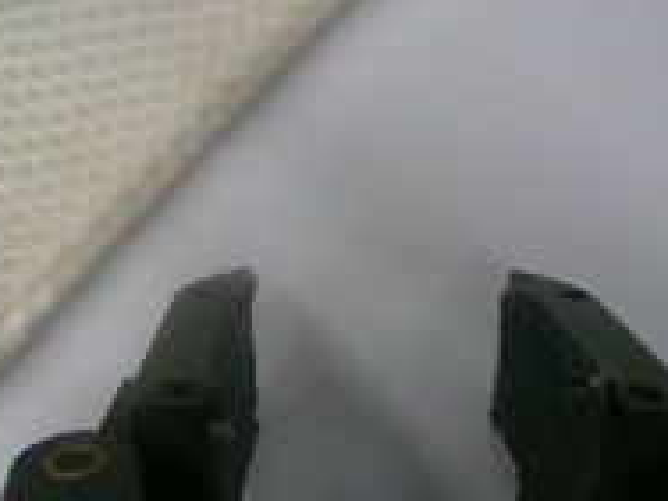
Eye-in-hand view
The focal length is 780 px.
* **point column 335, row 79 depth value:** 0.143 m
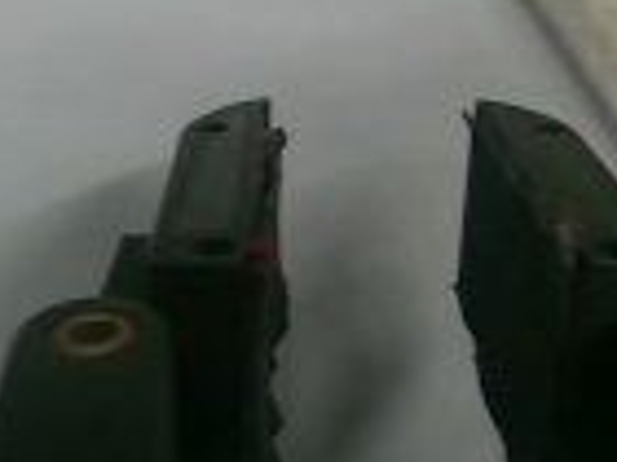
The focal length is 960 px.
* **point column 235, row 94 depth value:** 0.133 m
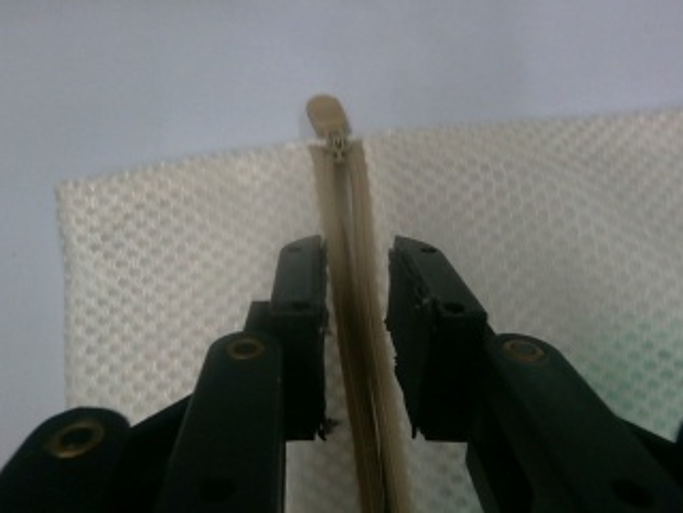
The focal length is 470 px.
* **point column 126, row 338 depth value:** 0.128 m
